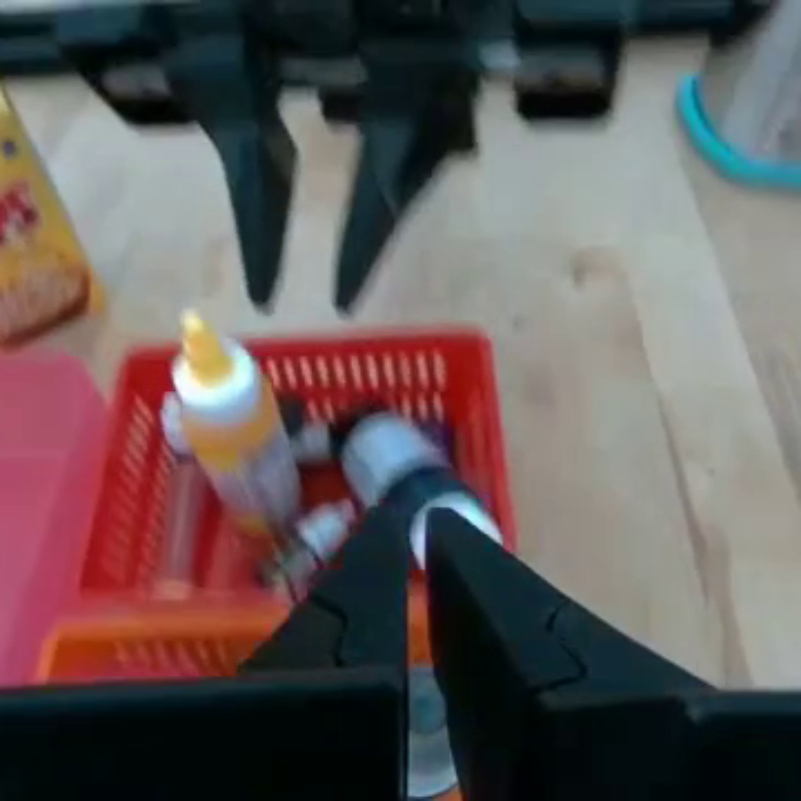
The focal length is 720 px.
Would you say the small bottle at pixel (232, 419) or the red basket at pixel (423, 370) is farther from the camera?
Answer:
red basket
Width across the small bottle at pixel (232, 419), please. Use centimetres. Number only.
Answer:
3.3
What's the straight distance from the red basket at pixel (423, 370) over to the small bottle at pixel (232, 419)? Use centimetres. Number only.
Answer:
9.8
